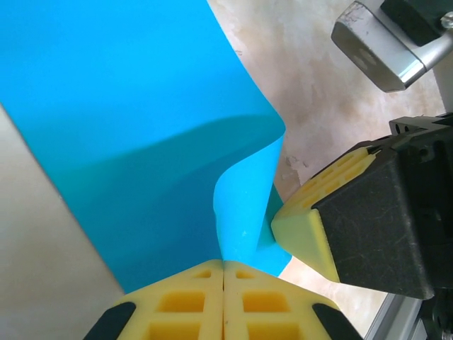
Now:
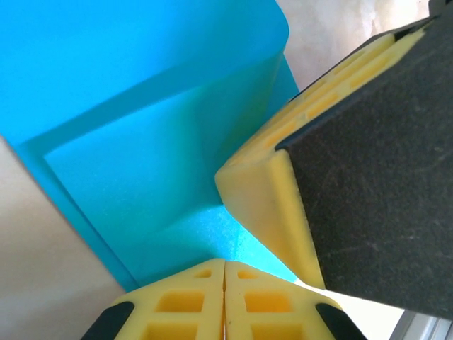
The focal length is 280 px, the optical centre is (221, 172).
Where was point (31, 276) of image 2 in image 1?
[30, 296]
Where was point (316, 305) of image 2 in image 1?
on the gripper
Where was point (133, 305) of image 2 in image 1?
on the gripper
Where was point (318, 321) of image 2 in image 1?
on the gripper
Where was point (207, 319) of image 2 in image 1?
on the gripper
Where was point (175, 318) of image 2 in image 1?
on the gripper
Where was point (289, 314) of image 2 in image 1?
on the gripper
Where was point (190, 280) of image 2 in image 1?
on the gripper
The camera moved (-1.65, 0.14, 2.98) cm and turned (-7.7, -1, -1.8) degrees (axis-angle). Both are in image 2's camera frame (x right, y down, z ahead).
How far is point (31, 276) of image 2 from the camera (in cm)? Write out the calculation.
In image 1: (30, 296)
Lens distortion: small
With the camera's turn undone = (30, 296) rotated by (7.7, 1, 1.8) degrees = (43, 247)
Parallax in y = 247 - 276 = -29 px
Pixels from centre = 247 - 172 = 75 px
Depth = (focal length * move down - pixels from centre * move ahead) / parallax = (280 * 0.14 - 75 * 2.98) / (-29) = (39.2 - 223.5) / (-29) = -184.3 / (-29) = 6.4 cm
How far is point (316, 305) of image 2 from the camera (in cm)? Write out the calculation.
In image 1: it moves with the camera, so can't triangulate
Estimated depth ≈ 6.2 cm
